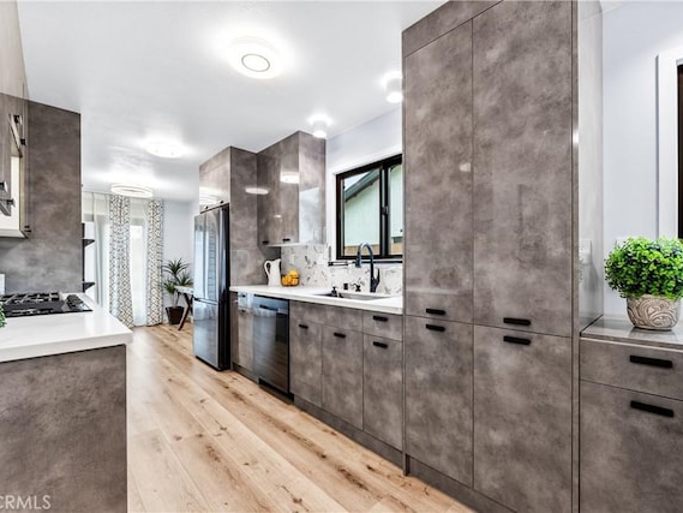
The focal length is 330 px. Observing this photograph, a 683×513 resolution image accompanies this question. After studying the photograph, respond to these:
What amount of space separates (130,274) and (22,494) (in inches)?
249

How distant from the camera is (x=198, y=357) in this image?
14.3 ft

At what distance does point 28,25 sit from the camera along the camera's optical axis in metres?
1.98

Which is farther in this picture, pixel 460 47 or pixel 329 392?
pixel 329 392

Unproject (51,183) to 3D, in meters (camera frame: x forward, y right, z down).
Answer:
(2.90, -2.47, -0.63)

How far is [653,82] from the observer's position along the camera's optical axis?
5.28ft

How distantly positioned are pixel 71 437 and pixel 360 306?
151cm

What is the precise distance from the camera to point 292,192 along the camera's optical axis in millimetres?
3541

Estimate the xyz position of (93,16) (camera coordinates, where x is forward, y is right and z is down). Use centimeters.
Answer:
(190, -139, -135)

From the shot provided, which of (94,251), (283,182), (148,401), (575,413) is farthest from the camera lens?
(94,251)

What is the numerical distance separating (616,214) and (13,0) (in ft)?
10.4

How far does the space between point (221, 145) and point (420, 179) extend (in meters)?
2.90

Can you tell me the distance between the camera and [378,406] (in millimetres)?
2087

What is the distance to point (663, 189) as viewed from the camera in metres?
1.57

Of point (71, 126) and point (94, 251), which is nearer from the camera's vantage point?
point (71, 126)

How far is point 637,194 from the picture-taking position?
165 centimetres

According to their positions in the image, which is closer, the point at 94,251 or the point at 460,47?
the point at 460,47

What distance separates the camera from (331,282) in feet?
11.6

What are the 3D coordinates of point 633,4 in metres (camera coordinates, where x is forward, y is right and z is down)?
(1.67, 1.53, -1.32)

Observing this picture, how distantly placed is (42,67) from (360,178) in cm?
255

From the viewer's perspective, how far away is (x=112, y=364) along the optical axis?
1.19 metres

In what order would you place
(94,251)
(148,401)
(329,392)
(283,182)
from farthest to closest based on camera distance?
(94,251) → (283,182) → (148,401) → (329,392)

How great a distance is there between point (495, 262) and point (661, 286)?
617 millimetres
